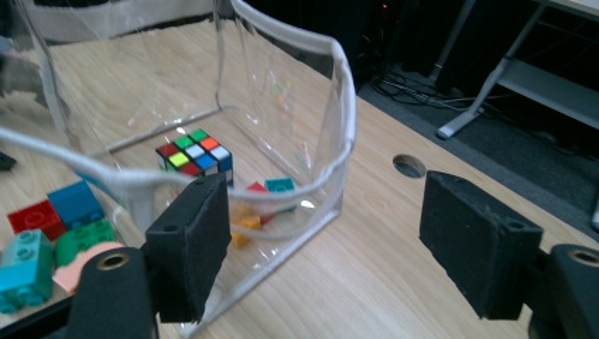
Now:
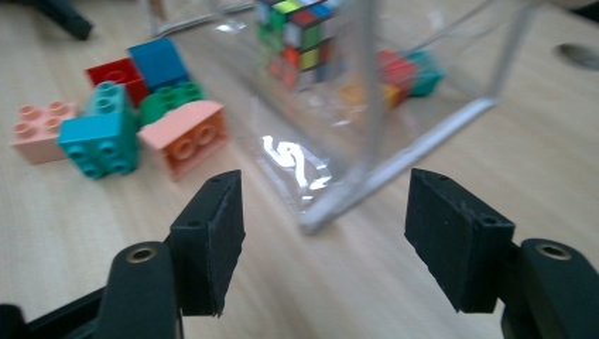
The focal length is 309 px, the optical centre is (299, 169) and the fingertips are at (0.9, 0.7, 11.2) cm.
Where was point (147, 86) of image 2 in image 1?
[64, 223]
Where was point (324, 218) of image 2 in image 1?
[197, 328]
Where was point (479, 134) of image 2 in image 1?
[324, 241]
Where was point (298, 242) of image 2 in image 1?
out of view
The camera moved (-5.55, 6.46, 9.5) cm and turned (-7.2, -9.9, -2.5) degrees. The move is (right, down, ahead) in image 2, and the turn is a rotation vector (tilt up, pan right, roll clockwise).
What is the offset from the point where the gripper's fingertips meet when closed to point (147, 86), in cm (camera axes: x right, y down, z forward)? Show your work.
Match in image 1: (64, 223)
Lens distortion: small
Without the rotation = (64, 223) rotated by (7.2, 9.9, 2.5) degrees = (140, 172)
Shift in y = 172 - 86 = 86 px
Pixels from centre = 172 - 169 = 3 px
Depth = (focal length * move down - pixels from centre * move ahead) / shift = (309 * 6.46 - 3 * 9.5) / 86 = (1996.14 - 28.5) / 86 = 1967.64 / 86 = 22.9 cm
Right of the camera = (x - centre x) * depth / focal length = (147 - 299) * 22.9 / 309 = -11.3 cm
Down from the camera = (y - centre y) * depth / focal length = (86 - 169) * 22.9 / 309 = -6.2 cm
From the fingertips = (right, down, depth) - fingertips = (-11.3, -6.2, 22.9) - (0.9, 0.7, 11.2) = (-12.2, -6.9, 11.7) cm
Would the fingertips close on that exact spot? no
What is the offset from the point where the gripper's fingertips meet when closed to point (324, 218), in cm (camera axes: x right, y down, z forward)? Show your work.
Match in image 1: (197, 328)
Lens distortion: small
Without the rotation = (197, 328) rotated by (7.2, 9.9, 2.5) degrees = (252, 273)
Shift in x = 252 - 324 = -72 px
Pixels from centre = 252 - 299 = -47 px
Depth = (focal length * move right - pixels from centre * move ahead) / shift = (309 * (-5.55) - (-47) * 9.5) / (-72) = (-1714.95 - (-446.5)) / (-72) = -1268.45 / (-72) = 17.6 cm
Right of the camera = (x - centre x) * depth / focal length = (324 - 299) * 17.6 / 309 = 1.4 cm
Down from the camera = (y - centre y) * depth / focal length = (218 - 169) * 17.6 / 309 = 2.8 cm
From the fingertips = (right, down, depth) - fingertips = (1.4, 2.8, 17.6) - (0.9, 0.7, 11.2) = (0.5, 2.1, 6.4) cm
Would the fingertips close on that exact spot? no
